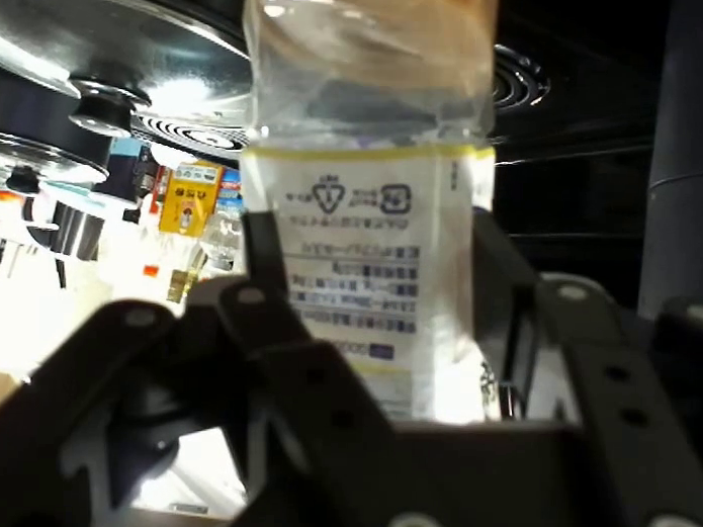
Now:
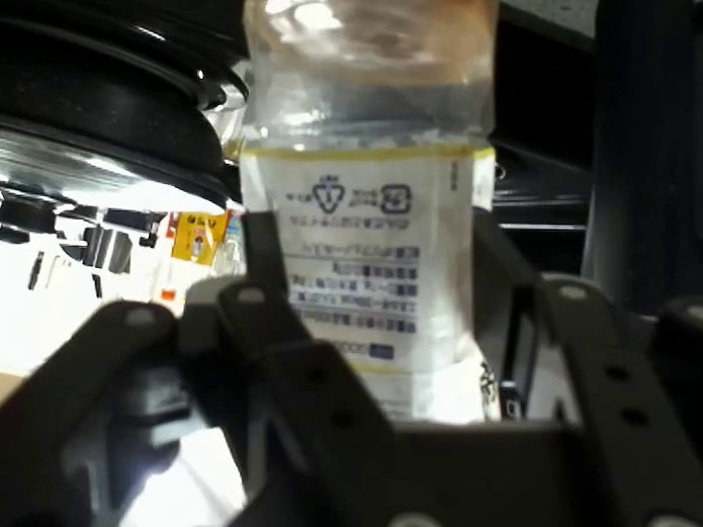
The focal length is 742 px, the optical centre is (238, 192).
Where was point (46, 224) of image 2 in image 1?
[123, 121]
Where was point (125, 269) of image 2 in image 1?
[94, 257]
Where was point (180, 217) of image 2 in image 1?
[167, 191]
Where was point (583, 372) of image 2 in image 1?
on the gripper
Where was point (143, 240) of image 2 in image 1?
[127, 213]
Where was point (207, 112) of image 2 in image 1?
hidden
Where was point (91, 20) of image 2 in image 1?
out of view
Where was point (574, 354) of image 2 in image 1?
on the gripper
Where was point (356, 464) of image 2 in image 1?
on the gripper
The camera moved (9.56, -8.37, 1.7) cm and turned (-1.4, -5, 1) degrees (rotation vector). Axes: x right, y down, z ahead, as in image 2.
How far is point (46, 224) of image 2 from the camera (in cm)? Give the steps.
In image 1: (123, 121)
Lens distortion: small
Corrected for the turn = (123, 121) rotated by (1.4, 5, -1) degrees = (187, 105)
Parallax in x = 187 - 46 = 141 px
Pixels from centre = 187 - 238 = -51 px
Depth = (focal length * move right - pixels from centre * move ahead) / parallax = (742 * 9.56 - (-51) * 1.7) / 141 = (7093.52 - (-86.7)) / 141 = 7180.22 / 141 = 50.9 cm
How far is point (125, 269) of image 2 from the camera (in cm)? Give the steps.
In image 1: (94, 257)
Lens distortion: small
Corrected for the turn = (94, 257) rotated by (1.4, 5, -1) degrees = (161, 240)
Parallax in x = 161 - 125 = 36 px
Pixels from centre = 161 - 238 = -77 px
Depth = (focal length * move right - pixels from centre * move ahead) / parallax = (742 * 9.56 - (-77) * 1.7) / 36 = (7093.52 - (-130.9)) / 36 = 7224.42 / 36 = 200.7 cm
